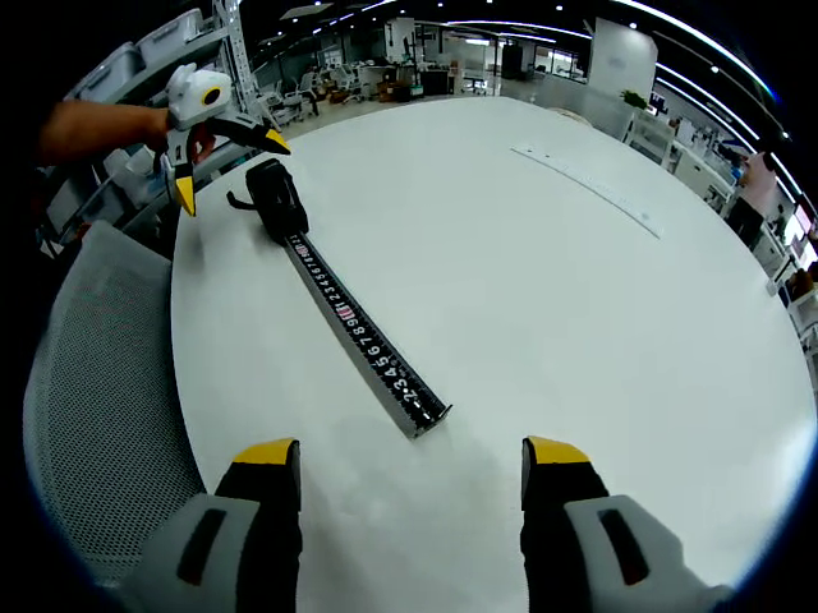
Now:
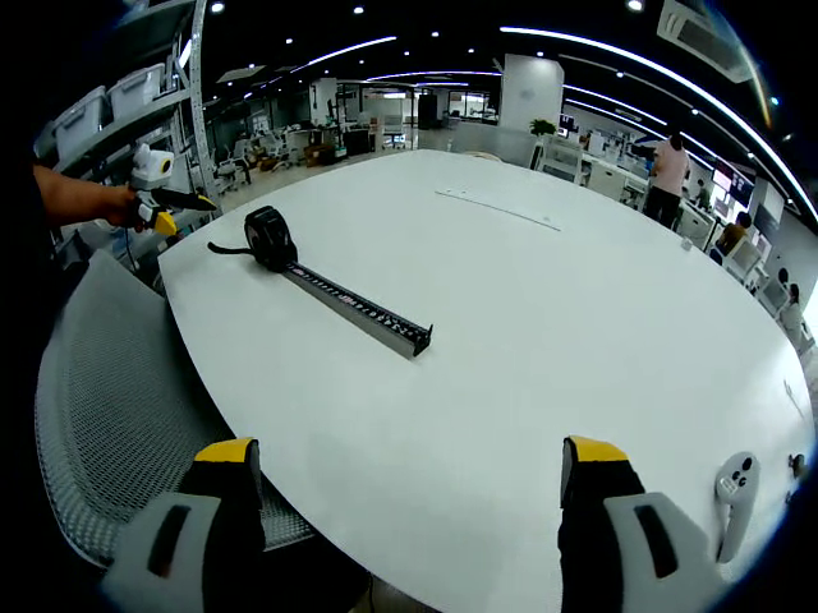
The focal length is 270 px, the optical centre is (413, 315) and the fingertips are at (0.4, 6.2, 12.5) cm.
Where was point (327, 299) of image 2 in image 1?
[315, 291]
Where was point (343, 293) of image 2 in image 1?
[333, 284]
